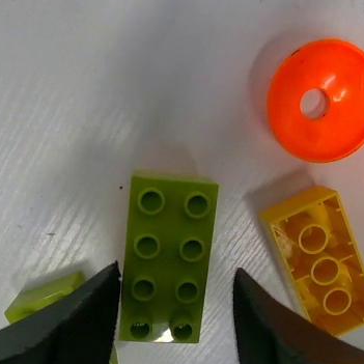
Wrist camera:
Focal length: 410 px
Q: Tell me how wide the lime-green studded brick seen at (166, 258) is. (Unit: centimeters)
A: 3.0
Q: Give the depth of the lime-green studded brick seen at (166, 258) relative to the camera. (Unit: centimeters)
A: 14.5
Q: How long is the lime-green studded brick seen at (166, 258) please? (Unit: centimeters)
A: 6.2
